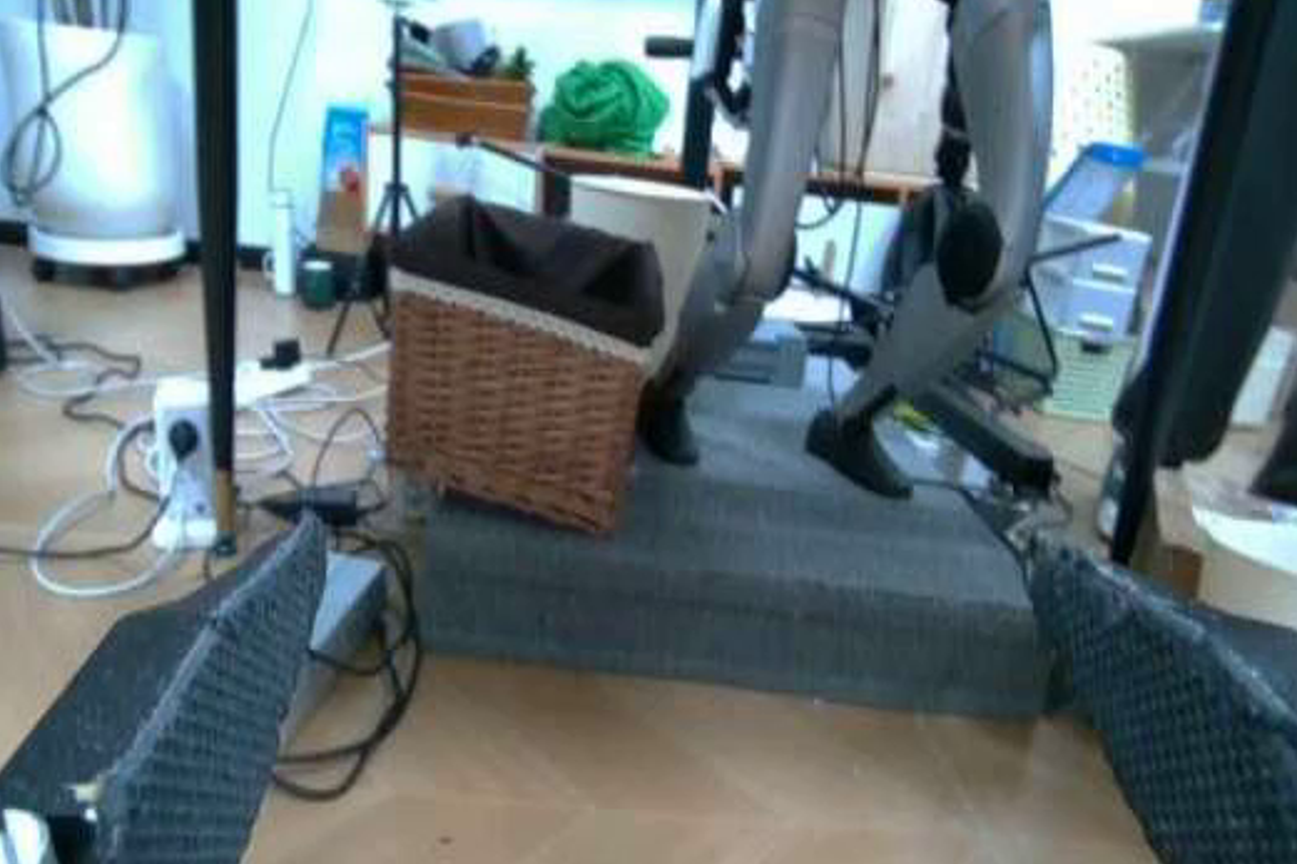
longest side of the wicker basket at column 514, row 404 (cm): 28.5
